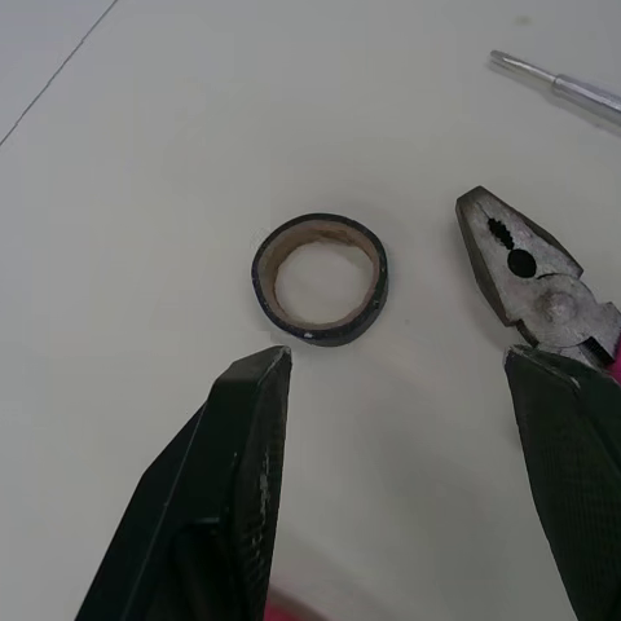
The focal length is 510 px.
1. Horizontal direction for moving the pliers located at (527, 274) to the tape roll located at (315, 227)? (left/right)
Left.
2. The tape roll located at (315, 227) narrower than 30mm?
No.
